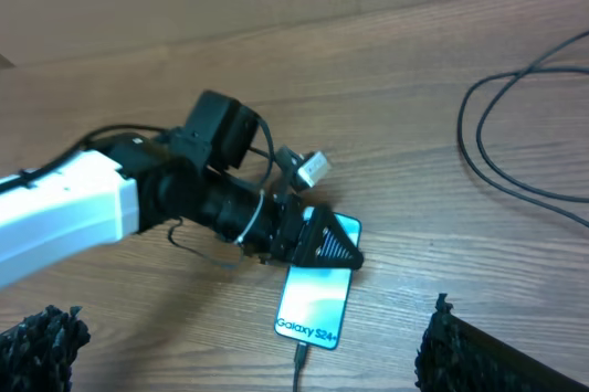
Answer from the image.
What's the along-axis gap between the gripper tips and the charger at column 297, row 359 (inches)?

8.9 in

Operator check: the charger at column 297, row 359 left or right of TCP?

right

